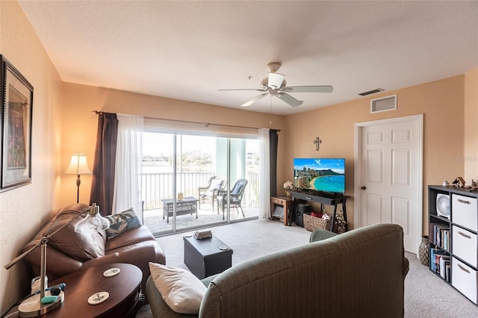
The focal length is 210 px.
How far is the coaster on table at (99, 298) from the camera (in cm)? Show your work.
Edge pixels: (87, 302), (109, 293)
Physical span ~ 13.8 cm
Span in pixels = sqrt((109 - 87)**2 + (302 - 293)**2) = 24 px
Distance from the camera = focal length * physical span / span in pixels = 210 * 13.8 / 24 = 120.8 cm
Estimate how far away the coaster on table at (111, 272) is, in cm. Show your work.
Edge pixels: (103, 274), (120, 270)
Physical span ~ 13.0 cm
Span in pixels = sqrt((120 - 103)**2 + (274 - 270)**2) = 17 px
Distance from the camera = focal length * physical span / span in pixels = 210 * 13.0 / 17 = 160.6 cm
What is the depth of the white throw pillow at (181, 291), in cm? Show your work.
Edge pixels: (149, 268), (207, 289)
Physical span ~ 33.9 cm
Span in pixels = sqrt((207 - 149)**2 + (289 - 268)**2) = 62 px
Distance from the camera = focal length * physical span / span in pixels = 210 * 33.9 / 62 = 114.8 cm
